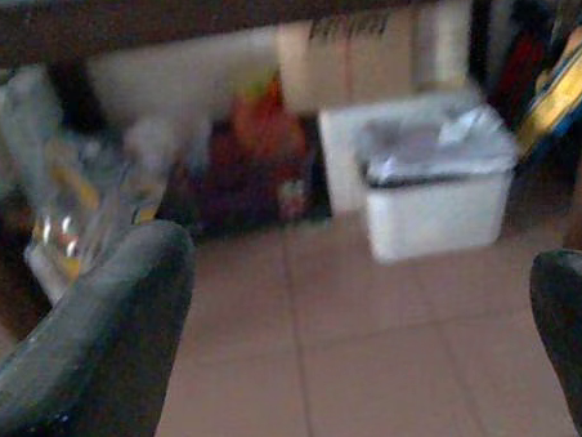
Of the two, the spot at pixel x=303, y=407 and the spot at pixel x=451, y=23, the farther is the spot at pixel x=451, y=23.
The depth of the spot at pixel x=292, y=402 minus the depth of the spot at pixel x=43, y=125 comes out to -22.8 cm.
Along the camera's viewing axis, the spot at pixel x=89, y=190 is 109.7 cm out.
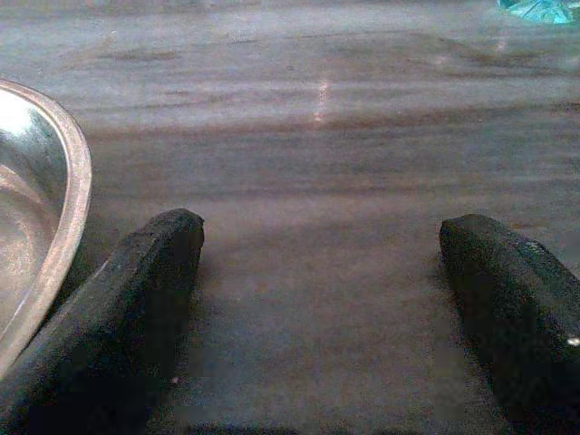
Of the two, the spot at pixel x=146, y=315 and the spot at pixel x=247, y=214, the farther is the spot at pixel x=247, y=214.
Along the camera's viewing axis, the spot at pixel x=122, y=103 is 17.1 cm out.
